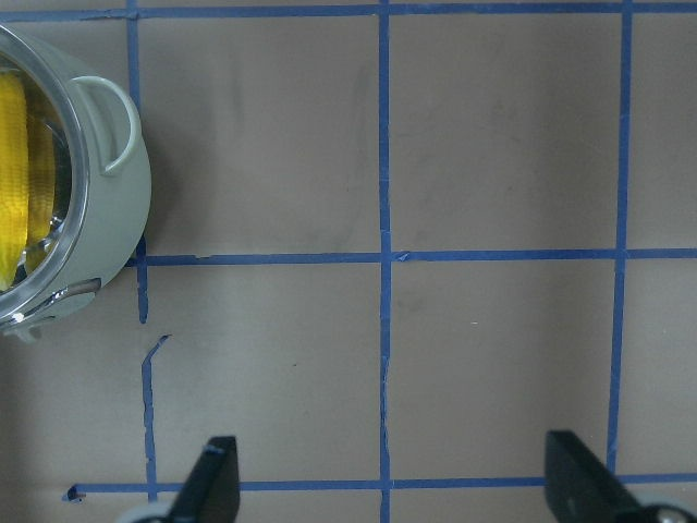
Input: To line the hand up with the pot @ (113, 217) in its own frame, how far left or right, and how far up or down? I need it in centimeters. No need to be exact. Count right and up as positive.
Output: [-20, 7]
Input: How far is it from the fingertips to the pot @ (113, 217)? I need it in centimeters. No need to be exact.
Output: 33
